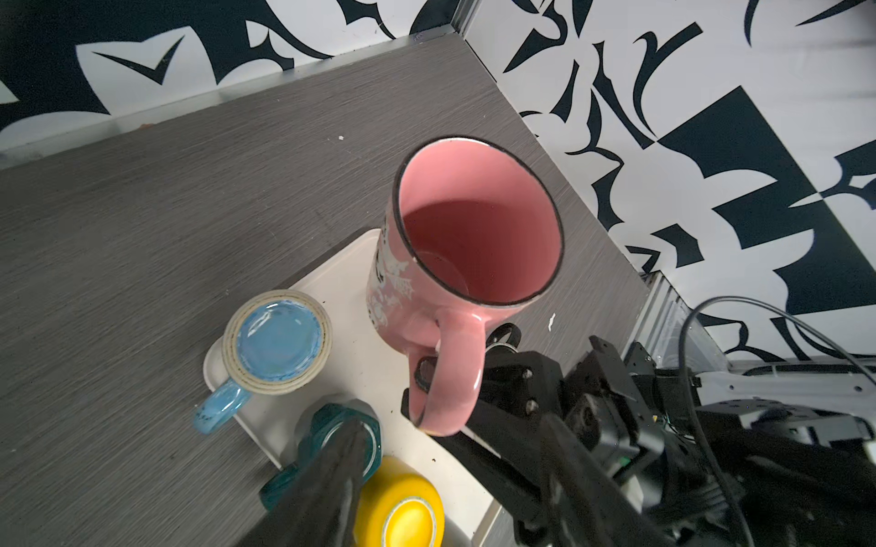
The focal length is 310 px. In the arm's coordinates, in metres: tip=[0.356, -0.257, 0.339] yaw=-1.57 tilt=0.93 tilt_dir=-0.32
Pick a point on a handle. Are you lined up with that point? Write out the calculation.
Handle: at (455, 365)
Spot straight below the gripper: (410, 429)
Offset right in the image: about 0.010 m
Offset up in the image: about 0.022 m
Image right, in the arm's axes = (cos(yaw), sin(yaw)) = (cos(-1.57), sin(-1.57)) = (0.001, -1.000)
Image up, in the arm's axes = (-sin(yaw), cos(yaw)) = (1.000, 0.001)
Move = offset right * image right + offset up * image up = 0.010 * (0.001, -1.000) + 0.022 * (1.000, 0.001) = (0.022, -0.010) m
New position = tip + move = (0.356, -0.257) + (0.022, -0.010) = (0.378, -0.267) m
Length of the move = sqrt(0.022^2 + (-0.010)^2) = 0.024 m
Lined up (within 0.02 m)? 0.024 >= 0.02, so no
